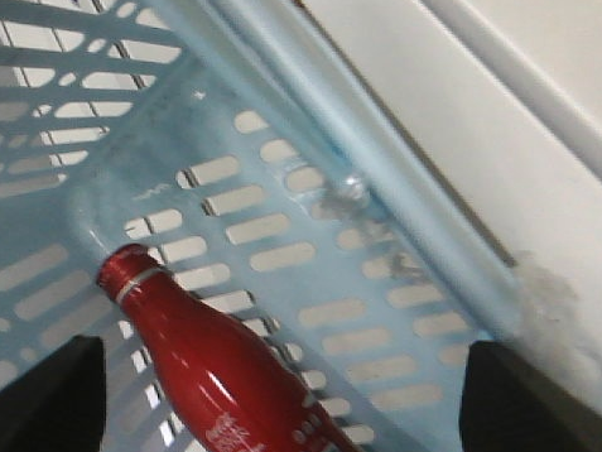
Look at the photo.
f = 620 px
The spot at pixel x=294, y=287 sits 321mm from the camera.
The camera is separated from the spot at pixel x=566, y=187 by 157mm.
The spot at pixel x=391, y=450 sits 311mm from the camera.
The camera's distance to the spot at pixel x=109, y=220 comes out to 339mm.
Relative to the camera, the spot at pixel x=336, y=280 is deeper than the spot at pixel x=578, y=397 by 180mm.
The spot at pixel x=472, y=113 lies at roughly 176mm from the camera.
